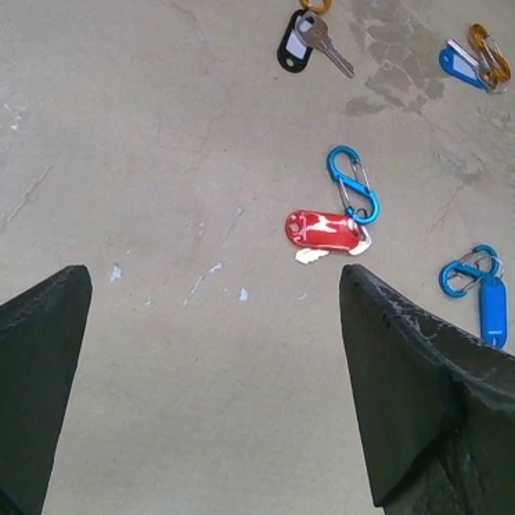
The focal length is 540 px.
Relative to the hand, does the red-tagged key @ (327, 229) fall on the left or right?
That's right.
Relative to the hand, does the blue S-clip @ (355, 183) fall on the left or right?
That's right.
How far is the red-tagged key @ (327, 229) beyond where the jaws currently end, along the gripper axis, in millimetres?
The red-tagged key @ (327, 229): 118 millimetres.
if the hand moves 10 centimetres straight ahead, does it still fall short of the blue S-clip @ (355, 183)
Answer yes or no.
Yes
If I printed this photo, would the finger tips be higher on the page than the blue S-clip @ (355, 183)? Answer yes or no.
No.
